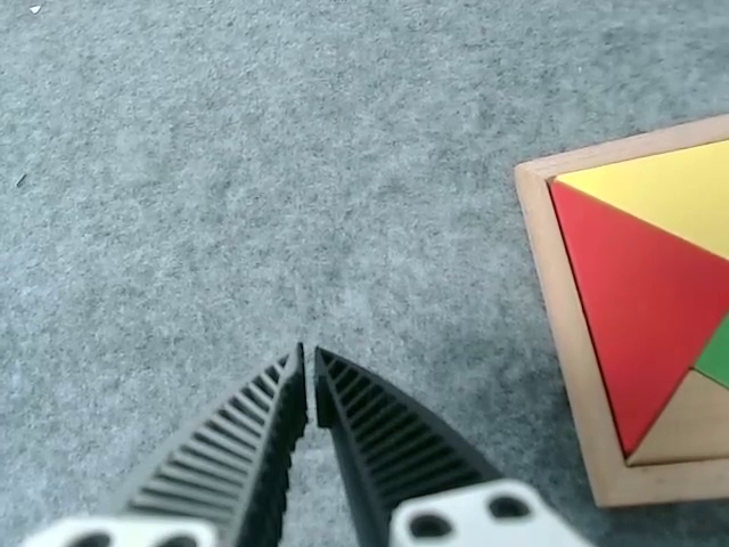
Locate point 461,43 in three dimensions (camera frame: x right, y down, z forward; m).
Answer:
(0.044, -0.103, 0.229)

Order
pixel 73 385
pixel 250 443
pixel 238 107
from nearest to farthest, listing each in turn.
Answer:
pixel 250 443 < pixel 73 385 < pixel 238 107

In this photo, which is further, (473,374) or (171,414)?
(171,414)

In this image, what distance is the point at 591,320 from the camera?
15.9 cm

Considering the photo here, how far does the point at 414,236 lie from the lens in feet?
0.654

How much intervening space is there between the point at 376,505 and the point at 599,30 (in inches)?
8.16

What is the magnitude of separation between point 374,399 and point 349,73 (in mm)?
184

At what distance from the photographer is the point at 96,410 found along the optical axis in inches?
8.56

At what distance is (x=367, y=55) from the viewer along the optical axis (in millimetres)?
245

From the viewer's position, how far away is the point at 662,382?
146 millimetres

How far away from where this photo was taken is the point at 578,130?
0.193m

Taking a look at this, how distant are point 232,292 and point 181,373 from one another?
0.126 ft

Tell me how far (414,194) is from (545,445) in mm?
104

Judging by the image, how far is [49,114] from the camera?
315 millimetres

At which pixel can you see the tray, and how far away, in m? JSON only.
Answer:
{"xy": [570, 343], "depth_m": 0.161}

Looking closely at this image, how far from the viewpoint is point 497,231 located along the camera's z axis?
18.8 cm

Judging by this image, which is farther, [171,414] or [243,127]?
[243,127]

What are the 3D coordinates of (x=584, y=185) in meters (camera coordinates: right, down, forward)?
(0.078, -0.032, 0.180)
